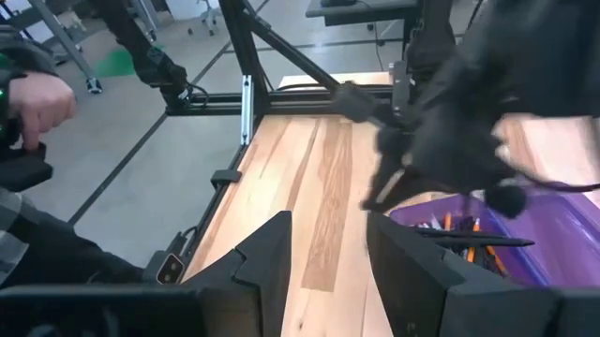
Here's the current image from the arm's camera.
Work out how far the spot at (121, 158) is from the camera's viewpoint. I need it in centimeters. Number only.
222.5
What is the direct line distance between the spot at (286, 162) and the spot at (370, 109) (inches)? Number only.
14.5
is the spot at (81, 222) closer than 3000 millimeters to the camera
Yep.
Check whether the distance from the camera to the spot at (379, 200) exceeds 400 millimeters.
Nope.
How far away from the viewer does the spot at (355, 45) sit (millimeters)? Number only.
2880
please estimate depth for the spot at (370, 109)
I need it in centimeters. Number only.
25.4
